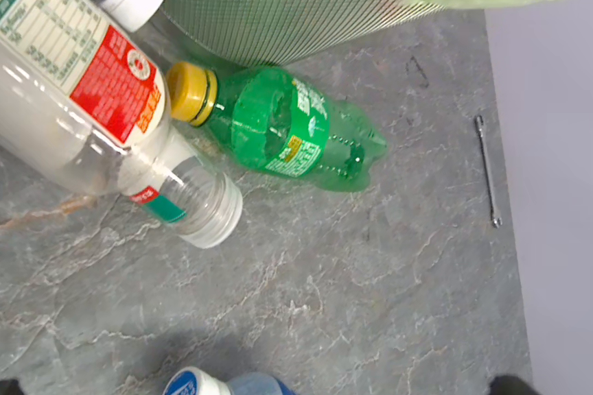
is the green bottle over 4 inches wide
no

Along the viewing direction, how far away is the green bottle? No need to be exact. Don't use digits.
eleven inches

